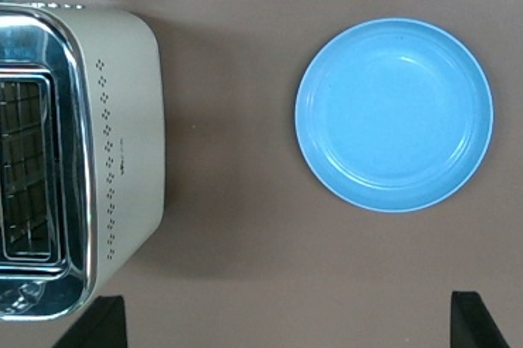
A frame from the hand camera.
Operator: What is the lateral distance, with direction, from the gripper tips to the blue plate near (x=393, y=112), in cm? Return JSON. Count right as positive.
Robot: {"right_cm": 7.9}
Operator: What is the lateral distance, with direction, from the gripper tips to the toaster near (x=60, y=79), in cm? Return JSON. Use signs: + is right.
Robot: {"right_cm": -18.6}
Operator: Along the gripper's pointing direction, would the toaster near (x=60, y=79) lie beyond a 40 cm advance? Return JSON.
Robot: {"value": false}
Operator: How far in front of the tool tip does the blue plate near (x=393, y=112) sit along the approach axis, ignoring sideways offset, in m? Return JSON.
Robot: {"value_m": 0.405}
